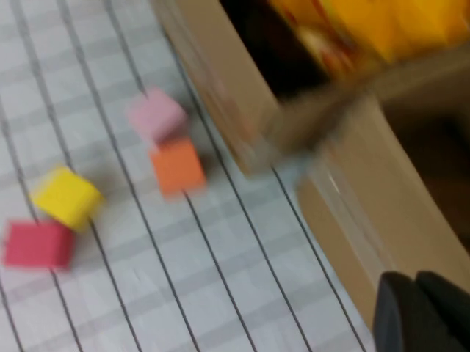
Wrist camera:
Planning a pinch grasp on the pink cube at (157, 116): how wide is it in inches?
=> 1.6
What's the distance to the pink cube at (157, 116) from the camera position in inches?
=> 14.1
